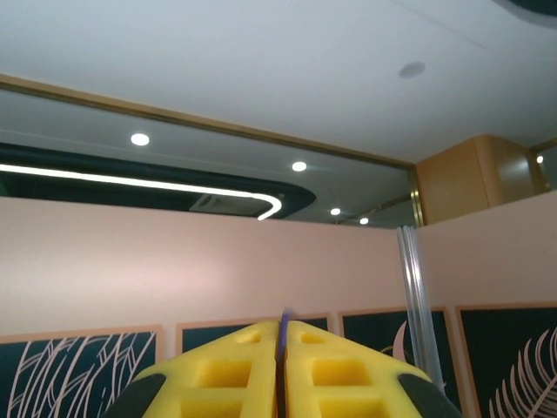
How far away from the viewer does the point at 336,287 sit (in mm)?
763

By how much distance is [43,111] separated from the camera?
2240mm

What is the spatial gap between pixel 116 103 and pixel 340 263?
2.016 meters

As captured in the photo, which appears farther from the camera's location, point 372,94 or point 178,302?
point 372,94

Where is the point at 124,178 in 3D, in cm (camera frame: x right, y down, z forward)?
(-133.9, -28.8, 300.5)

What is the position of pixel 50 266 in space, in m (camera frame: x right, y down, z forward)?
(-0.339, 0.082, 0.510)

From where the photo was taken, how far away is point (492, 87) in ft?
7.249

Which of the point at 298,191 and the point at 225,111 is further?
the point at 298,191

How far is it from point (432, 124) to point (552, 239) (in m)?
2.227

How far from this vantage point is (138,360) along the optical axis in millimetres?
536

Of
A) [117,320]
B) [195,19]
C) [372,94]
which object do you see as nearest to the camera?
[117,320]

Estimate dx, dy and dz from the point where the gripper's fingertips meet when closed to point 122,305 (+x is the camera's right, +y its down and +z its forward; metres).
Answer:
(-0.247, 0.116, 0.451)

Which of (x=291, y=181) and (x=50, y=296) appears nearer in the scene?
(x=50, y=296)

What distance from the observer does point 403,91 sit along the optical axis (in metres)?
2.211

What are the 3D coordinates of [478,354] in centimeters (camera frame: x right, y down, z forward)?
(43.2, 30.8, 73.1)

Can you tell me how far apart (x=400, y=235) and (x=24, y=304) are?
0.801 metres

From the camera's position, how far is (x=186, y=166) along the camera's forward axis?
3139 mm

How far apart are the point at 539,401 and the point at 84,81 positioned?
236.7 centimetres

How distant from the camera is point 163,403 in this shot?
56 mm

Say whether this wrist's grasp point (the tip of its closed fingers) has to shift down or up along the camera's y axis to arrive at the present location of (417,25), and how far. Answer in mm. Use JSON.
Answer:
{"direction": "up", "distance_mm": 948}

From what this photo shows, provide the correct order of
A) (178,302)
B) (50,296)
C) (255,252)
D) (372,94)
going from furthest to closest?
(372,94) > (255,252) > (178,302) > (50,296)

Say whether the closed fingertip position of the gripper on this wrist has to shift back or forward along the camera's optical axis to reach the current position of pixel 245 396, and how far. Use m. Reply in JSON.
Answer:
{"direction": "back", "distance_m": 0.036}

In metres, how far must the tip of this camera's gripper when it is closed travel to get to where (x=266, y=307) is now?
0.595

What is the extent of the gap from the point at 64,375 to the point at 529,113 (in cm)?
314.6

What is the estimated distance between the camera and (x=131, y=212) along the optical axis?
588 mm

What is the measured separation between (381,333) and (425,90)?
190.2 cm

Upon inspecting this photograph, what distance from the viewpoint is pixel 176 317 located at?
1.906 ft
